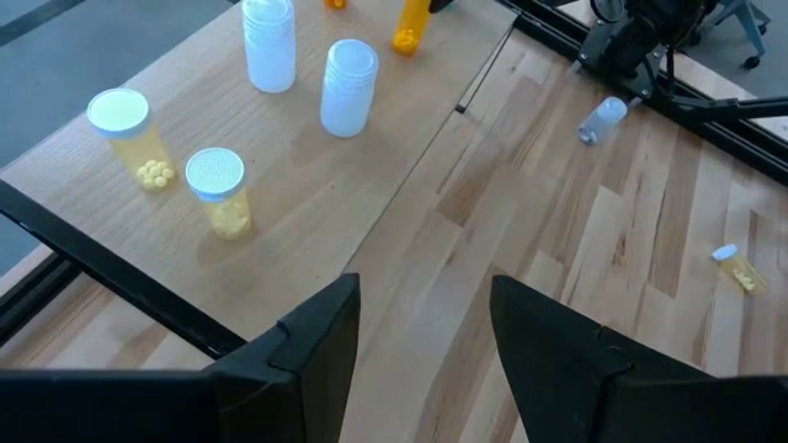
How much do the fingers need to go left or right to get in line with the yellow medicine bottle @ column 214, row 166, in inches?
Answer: 3.9in to the left, approximately.
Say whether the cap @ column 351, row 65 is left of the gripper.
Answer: yes
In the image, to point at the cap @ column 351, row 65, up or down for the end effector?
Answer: Up.
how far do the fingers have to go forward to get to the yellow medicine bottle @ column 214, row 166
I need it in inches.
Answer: It's 3.6in.
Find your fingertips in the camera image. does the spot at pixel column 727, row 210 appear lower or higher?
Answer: In the camera image, the spot at pixel column 727, row 210 appears higher than the fingertips.
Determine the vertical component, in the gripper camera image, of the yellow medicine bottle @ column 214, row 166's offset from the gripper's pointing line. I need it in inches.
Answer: Looks like 0.6in up.
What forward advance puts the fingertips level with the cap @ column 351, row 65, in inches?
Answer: The cap @ column 351, row 65 is 6.4in ahead.
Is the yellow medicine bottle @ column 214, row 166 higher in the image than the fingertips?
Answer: Yes.
